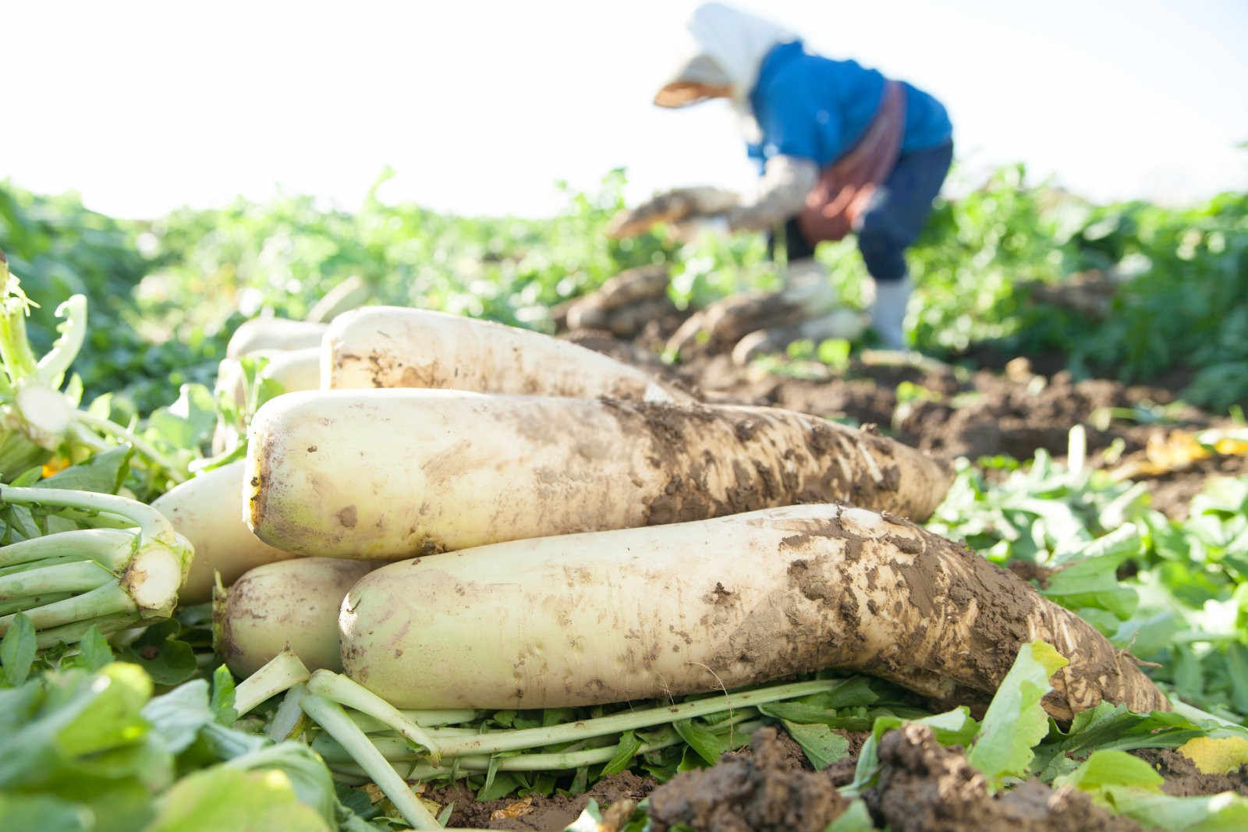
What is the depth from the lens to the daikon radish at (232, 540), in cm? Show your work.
Edge pixels: (182, 603), (287, 552)
Actual span across the view: about 5.5 cm
Span in pixels = sqrt((287 - 182)^2 + (603 - 552)^2) = 117 px
Focal length: about 1260 px
Depth = focal length * actual span / span in pixels = 1260 * 5.5 / 117 = 59.2 cm
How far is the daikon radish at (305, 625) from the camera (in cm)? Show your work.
Edge pixels: (217, 652), (378, 563)
Actual span across the view: about 8.0 cm
Span in pixels = sqrt((378 - 217)^2 + (652 - 563)^2) = 184 px
Depth = focal length * actual span / span in pixels = 1260 * 8.0 / 184 = 54.8 cm
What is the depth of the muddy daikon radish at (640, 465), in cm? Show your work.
Edge pixels: (244, 474), (947, 474)
Actual span across the view: about 31.0 cm
Span in pixels = 947 - 244 = 703 px
Depth = focal length * actual span / span in pixels = 1260 * 31.0 / 703 = 55.6 cm
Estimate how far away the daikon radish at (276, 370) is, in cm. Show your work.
Edge pixels: (215, 385), (320, 363)
Actual span across the view: about 5.6 cm
Span in pixels = sqrt((320 - 215)^2 + (385 - 363)^2) = 107 px
Depth = focal length * actual span / span in pixels = 1260 * 5.6 / 107 = 65.9 cm
